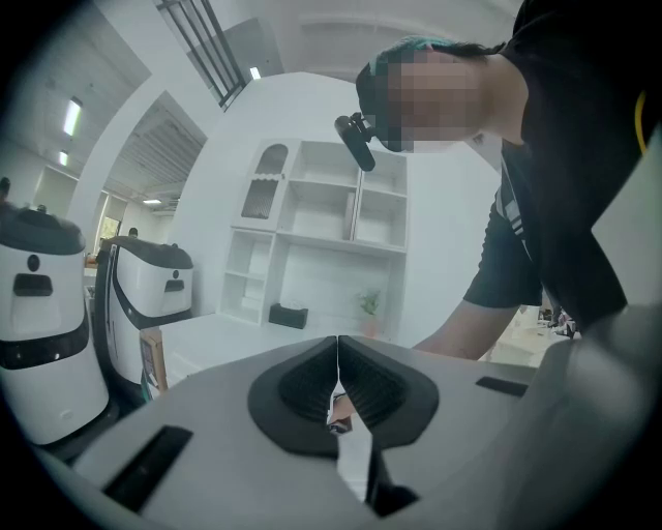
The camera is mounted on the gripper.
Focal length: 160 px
[INFO] the point at x=212, y=263 distance from lens (cm): 103.8
[INFO] the point at x=258, y=262 to the point at x=398, y=314 dist (cm): 94.5
[INFO] the point at x=262, y=317-to-point at x=397, y=217 depth gap (cm): 16.7
